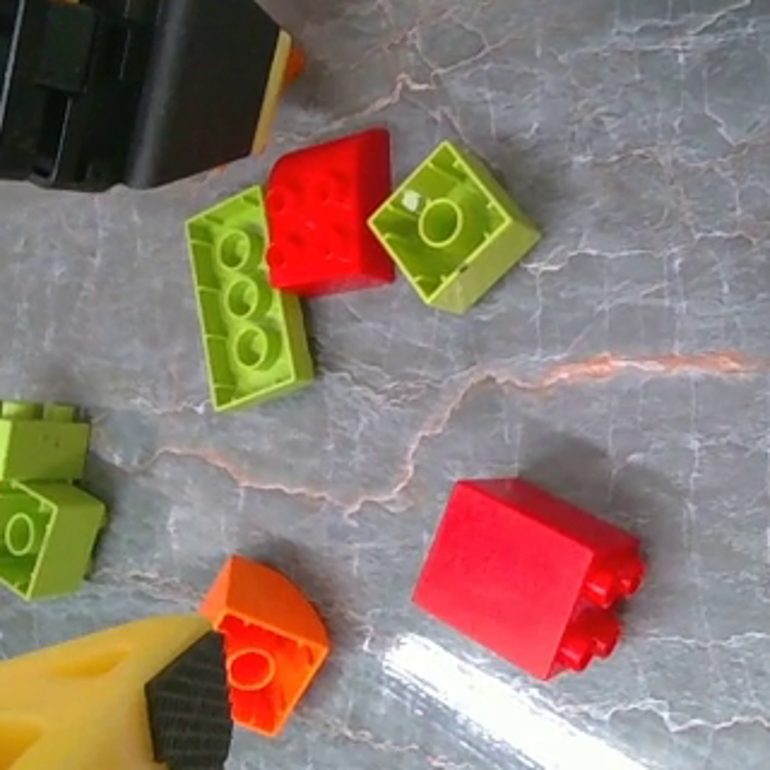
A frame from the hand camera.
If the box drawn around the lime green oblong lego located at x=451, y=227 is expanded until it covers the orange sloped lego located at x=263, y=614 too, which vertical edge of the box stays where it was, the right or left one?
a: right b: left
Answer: a
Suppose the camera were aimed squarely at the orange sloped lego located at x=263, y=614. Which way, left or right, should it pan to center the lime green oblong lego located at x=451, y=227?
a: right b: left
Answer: a
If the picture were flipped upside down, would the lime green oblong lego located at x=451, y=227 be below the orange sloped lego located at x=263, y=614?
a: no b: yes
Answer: b
